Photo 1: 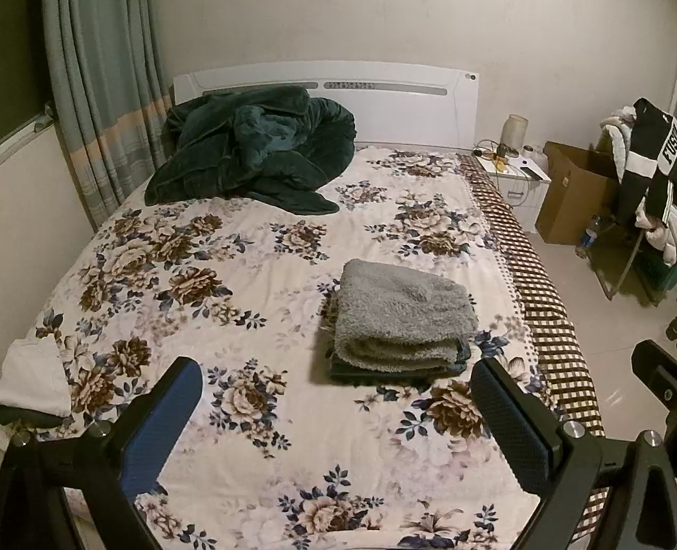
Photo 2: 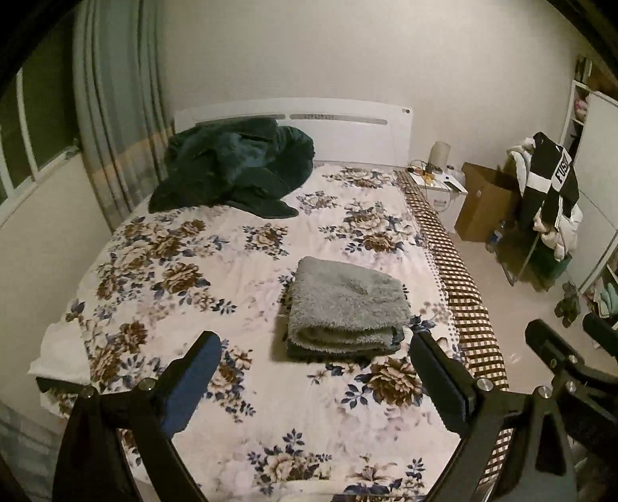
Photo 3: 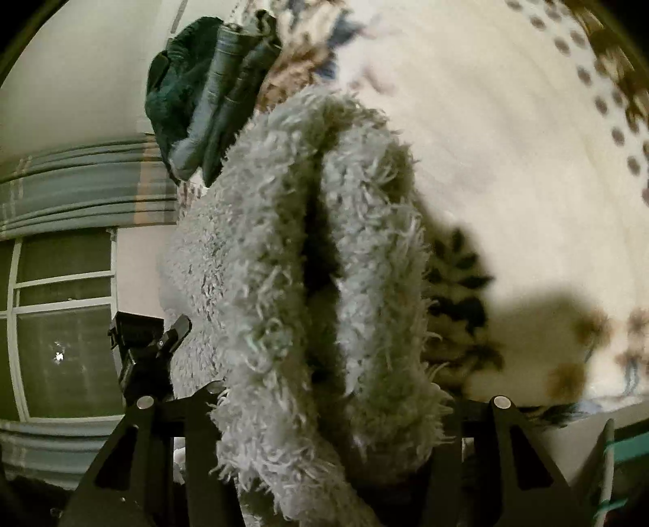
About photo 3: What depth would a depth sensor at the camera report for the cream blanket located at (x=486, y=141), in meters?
0.114
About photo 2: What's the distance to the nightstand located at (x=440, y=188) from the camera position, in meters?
1.454
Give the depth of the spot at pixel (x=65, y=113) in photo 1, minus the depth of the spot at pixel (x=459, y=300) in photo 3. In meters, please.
0.772
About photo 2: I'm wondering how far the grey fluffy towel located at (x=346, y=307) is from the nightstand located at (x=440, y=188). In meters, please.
1.336
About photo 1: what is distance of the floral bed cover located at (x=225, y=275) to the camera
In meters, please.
0.927
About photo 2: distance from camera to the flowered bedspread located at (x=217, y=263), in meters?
0.854
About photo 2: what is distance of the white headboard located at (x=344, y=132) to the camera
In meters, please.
1.516
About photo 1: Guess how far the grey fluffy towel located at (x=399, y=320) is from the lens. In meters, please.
0.637
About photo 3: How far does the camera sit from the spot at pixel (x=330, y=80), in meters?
0.184
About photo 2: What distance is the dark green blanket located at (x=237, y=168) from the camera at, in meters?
1.124
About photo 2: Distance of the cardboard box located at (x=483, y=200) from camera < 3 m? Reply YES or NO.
YES.
